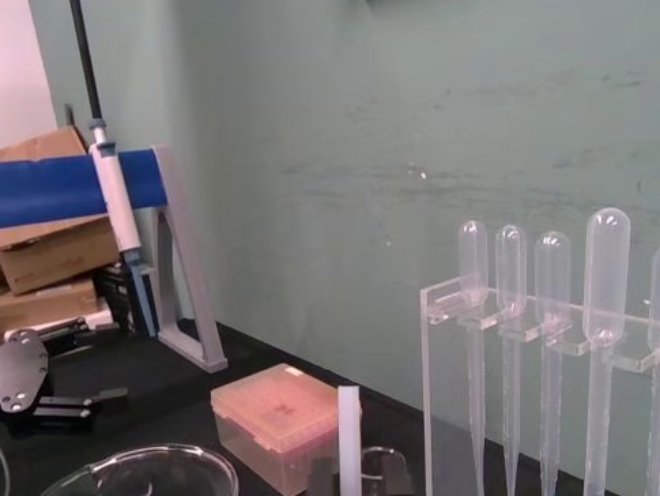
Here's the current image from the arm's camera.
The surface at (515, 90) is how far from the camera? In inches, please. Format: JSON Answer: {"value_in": 26.1}
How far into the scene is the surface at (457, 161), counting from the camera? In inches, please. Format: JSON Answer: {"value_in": 29.5}
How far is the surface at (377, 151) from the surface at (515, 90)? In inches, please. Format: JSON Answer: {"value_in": 9.9}
